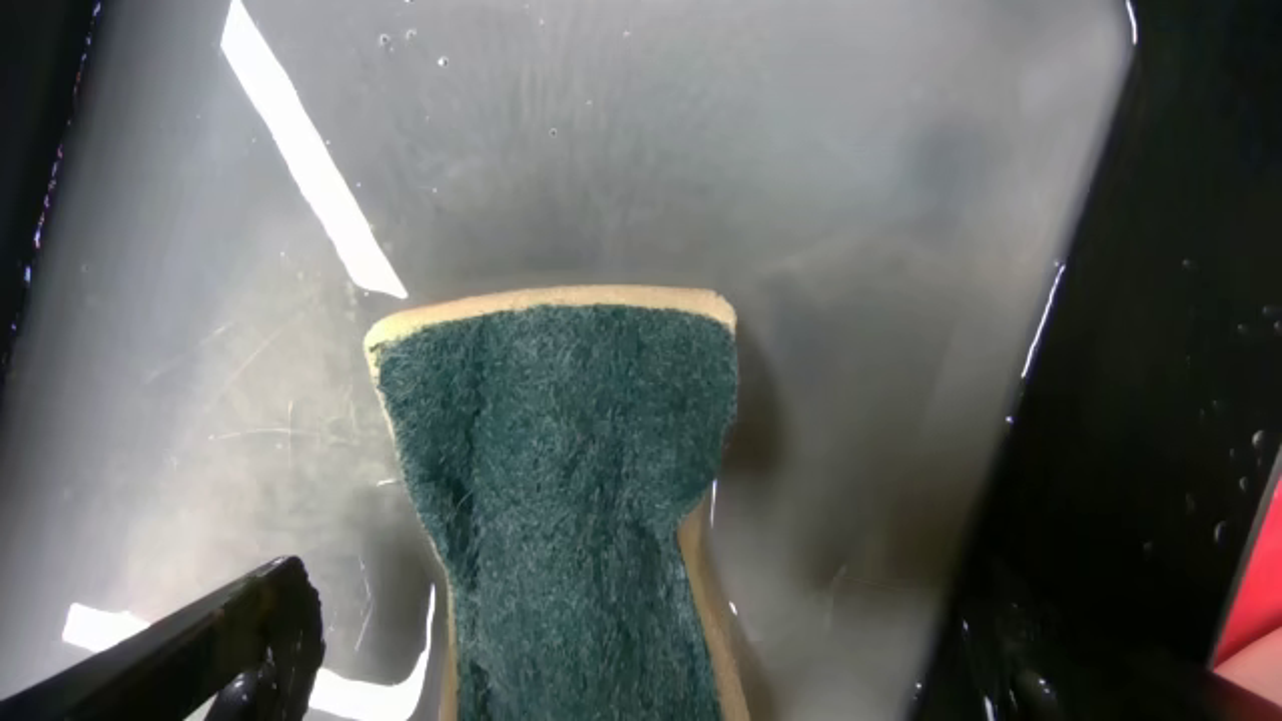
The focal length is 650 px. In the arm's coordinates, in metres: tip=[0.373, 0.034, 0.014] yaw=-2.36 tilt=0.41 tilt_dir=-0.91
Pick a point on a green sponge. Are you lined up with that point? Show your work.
Green sponge: at (563, 481)
Spot straight below the gripper: (635, 591)
Gap right in the image ≈ -0.011 m
Gap up in the image ≈ 0.018 m
Image right, in the arm's axes = (cos(yaw), sin(yaw)) = (cos(-2.36), sin(-2.36)) = (-0.710, -0.704)
Image up, in the arm's axes = (-sin(yaw), cos(yaw)) = (0.704, -0.710)
Move = gap right * image right + gap up * image up = -0.011 * (-0.710, -0.704) + 0.018 * (0.704, -0.710) = (0.020, -0.005) m
Target = tip + move = (0.373, 0.034) + (0.020, -0.005) = (0.393, 0.029) m
Length of the move = sqrt(0.020^2 + (-0.005)^2) = 0.021 m
Lined up (within 0.02 m)? 0.021 >= 0.02, so no
